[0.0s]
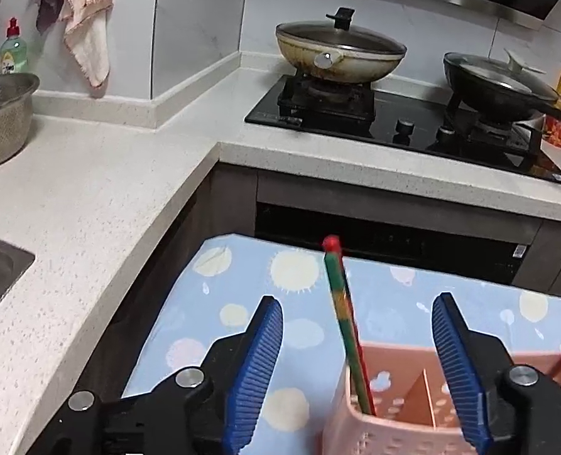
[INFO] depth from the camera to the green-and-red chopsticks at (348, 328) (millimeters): 215
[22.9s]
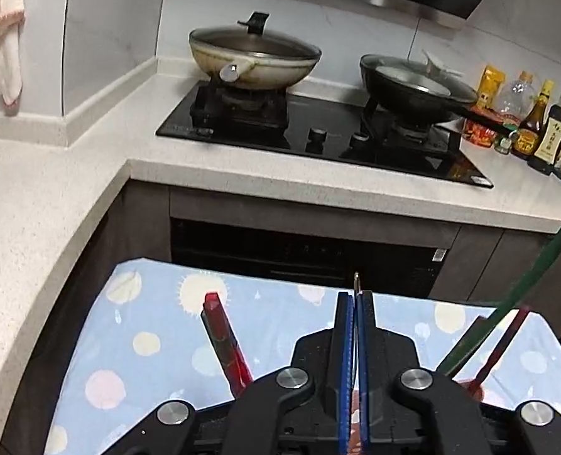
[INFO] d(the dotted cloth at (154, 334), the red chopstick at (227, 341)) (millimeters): 272
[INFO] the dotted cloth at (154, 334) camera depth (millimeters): 428
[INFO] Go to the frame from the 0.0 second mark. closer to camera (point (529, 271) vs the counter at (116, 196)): counter at (116, 196)
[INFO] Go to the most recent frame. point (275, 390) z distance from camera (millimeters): 78
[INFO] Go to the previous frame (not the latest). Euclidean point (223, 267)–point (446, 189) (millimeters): 428
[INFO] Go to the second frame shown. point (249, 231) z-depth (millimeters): 751
